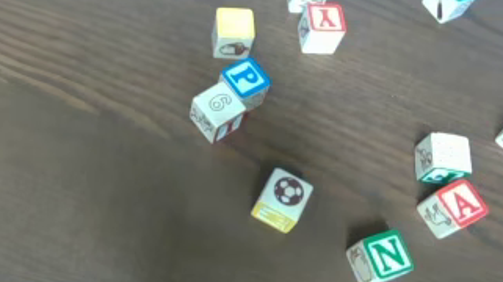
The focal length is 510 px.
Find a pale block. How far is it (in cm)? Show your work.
Pixel: (284, 198)
Edges: (271, 224), (294, 176)
Apparent size = √((294 - 271)² + (224 - 176)²) = 53 px
True size ≈ 3.8 cm
Depth = focal length × true size / apparent size = 510 × 3.8 / 53 = 36.6 cm
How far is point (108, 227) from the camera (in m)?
0.36
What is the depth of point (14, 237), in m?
0.36
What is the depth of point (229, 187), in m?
0.39
